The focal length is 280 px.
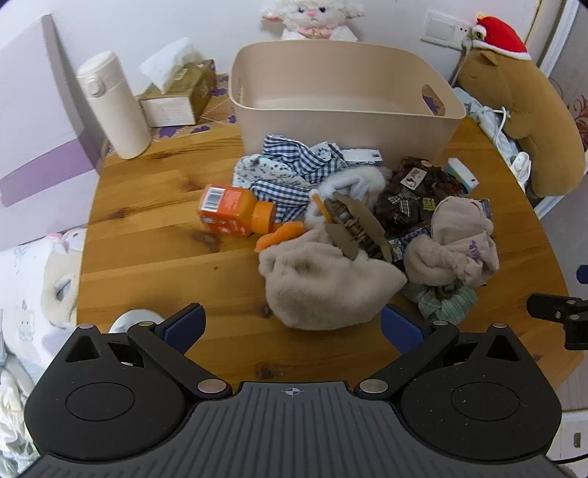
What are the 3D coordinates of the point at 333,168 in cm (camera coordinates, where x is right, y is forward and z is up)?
(4.2, 27.6, 7.7)

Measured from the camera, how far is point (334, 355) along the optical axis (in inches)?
9.91

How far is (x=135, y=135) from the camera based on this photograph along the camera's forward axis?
0.348 metres

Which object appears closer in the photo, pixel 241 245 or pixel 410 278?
pixel 410 278

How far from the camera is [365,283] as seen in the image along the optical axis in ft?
0.719

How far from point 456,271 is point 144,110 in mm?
490

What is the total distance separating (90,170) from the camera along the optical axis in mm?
472

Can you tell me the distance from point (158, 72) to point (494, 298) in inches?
22.58

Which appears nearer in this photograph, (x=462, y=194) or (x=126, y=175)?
(x=462, y=194)

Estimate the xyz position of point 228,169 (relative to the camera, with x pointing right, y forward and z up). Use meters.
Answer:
(-0.089, 0.359, 0.100)

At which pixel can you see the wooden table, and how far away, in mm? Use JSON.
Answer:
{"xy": [154, 235], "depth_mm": 311}

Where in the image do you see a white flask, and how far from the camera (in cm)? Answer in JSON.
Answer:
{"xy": [114, 107], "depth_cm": 28.3}

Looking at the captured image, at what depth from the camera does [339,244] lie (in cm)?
24.0

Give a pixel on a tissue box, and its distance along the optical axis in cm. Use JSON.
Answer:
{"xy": [180, 92], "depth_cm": 35.4}

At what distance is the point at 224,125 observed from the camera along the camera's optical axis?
0.404 m

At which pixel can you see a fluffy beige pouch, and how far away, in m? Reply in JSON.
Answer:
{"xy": [323, 283], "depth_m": 0.210}

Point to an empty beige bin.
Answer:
(342, 107)

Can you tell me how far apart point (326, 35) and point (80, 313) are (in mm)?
545

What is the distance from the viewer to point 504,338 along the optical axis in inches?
2.79

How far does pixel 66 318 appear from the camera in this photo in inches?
18.63

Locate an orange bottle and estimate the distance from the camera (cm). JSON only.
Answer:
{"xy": [232, 213], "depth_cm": 26.7}

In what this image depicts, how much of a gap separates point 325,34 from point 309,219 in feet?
1.089
